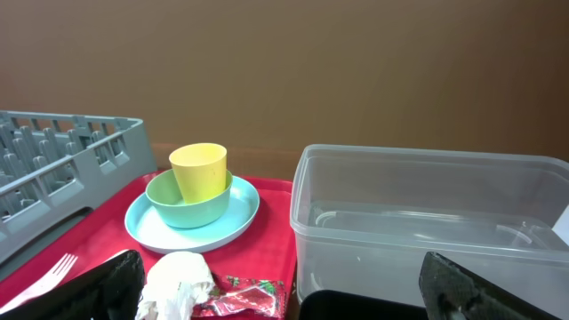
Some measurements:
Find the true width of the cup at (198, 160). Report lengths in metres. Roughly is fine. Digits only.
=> 0.07
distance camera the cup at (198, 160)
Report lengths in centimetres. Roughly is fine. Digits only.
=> 39
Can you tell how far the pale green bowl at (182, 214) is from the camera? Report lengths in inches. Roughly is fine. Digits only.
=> 14
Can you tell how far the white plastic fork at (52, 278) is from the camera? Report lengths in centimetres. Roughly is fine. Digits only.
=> 31
